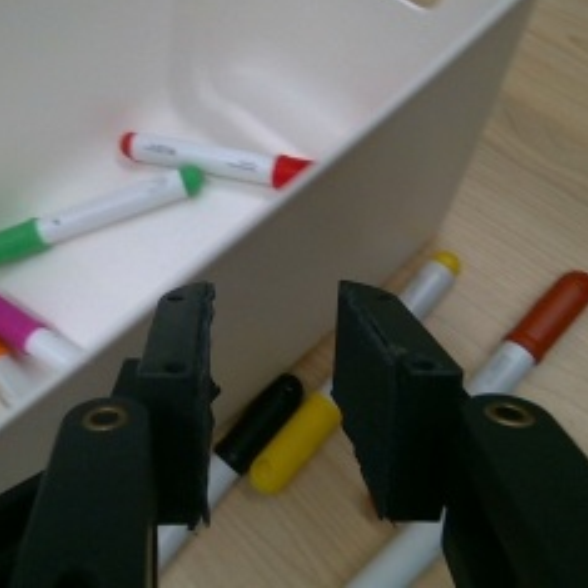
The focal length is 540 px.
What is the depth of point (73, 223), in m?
0.279
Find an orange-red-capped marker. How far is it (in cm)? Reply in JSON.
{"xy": [564, 301], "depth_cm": 22.9}
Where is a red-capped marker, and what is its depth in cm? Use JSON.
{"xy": [151, 148], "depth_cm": 28.6}
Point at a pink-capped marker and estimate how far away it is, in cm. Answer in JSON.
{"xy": [8, 321], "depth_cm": 25.6}
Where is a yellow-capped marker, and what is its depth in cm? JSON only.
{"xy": [314, 421], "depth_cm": 22.5}
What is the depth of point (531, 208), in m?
0.260
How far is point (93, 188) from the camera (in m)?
0.297
